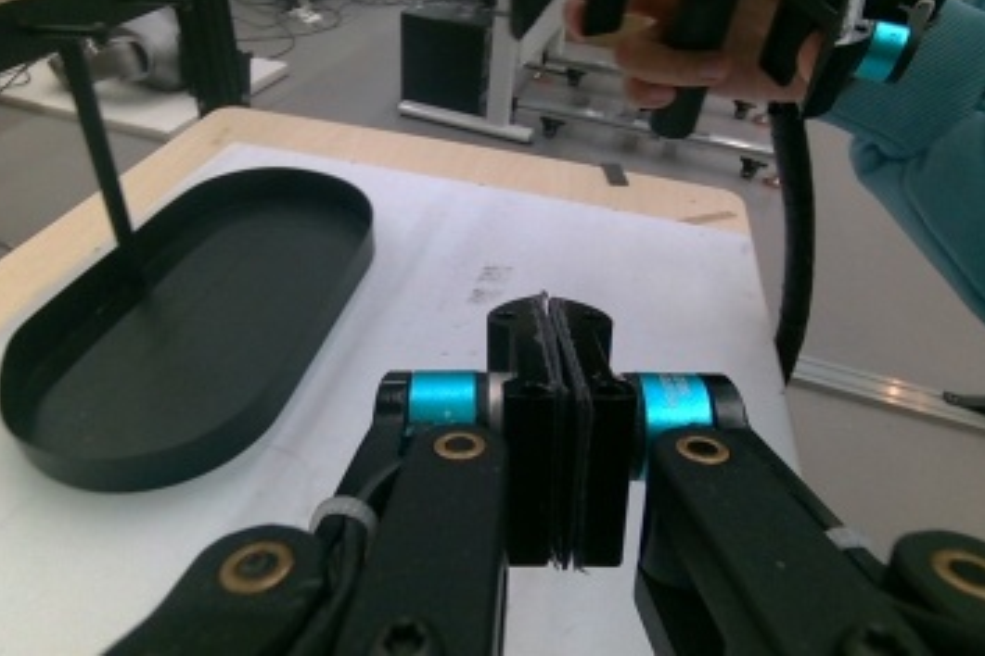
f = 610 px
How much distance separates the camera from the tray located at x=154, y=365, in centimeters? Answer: 37.0cm
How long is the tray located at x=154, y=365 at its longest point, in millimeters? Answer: 283mm
